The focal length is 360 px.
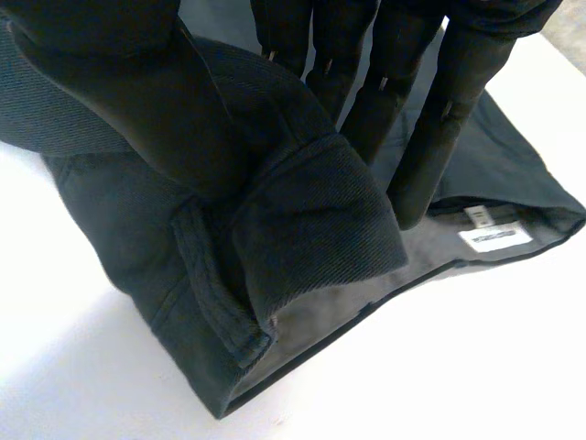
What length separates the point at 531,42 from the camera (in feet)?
1.72

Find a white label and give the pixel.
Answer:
(493,236)

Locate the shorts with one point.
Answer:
(312,228)
